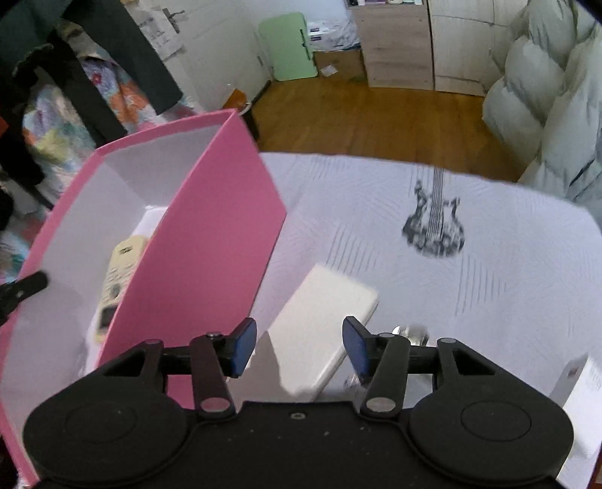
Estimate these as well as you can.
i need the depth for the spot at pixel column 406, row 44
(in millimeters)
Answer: 1238 millimeters
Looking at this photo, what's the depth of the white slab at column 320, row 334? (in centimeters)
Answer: 17.3 centimeters
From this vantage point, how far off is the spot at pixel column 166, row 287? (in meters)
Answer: 0.126 meters
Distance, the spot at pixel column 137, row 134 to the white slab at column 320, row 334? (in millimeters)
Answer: 230 millimeters
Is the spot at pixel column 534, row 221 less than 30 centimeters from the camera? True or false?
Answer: true
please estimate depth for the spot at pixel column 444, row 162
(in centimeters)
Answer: 114.8 centimeters
